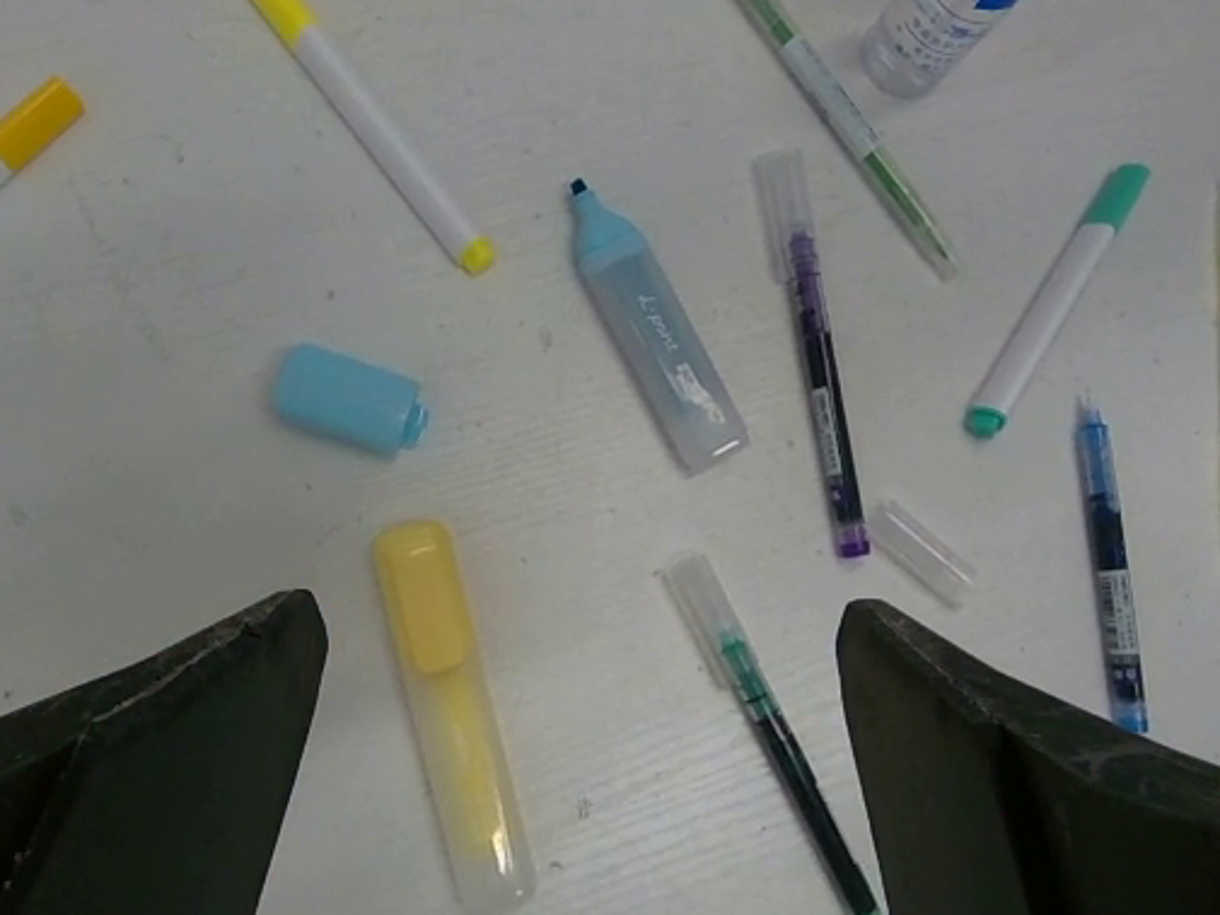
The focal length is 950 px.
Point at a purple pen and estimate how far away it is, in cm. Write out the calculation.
Pixel: (781, 170)
Edge pixels: (776, 152), (853, 556)
Span in pixels = √((853 - 776)² + (556 - 152)²) = 411 px
Physical span ≈ 14.1 cm
Depth = focal length · physical span / span in pixels = 950 · 14.1 / 411 = 32.6 cm
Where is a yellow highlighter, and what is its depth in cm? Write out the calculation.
Pixel: (421, 592)
Edge pixels: (405, 524), (502, 910)
Span in pixels = √((502 - 405)² + (910 - 524)²) = 398 px
Physical span ≈ 12.2 cm
Depth = focal length · physical span / span in pixels = 950 · 12.2 / 398 = 29.1 cm
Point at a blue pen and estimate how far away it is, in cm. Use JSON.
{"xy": [1102, 500], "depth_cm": 33.7}
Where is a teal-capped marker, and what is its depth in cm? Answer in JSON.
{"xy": [996, 399], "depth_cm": 33.3}
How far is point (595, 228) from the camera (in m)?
0.308
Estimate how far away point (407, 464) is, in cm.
30.0
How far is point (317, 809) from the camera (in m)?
0.285
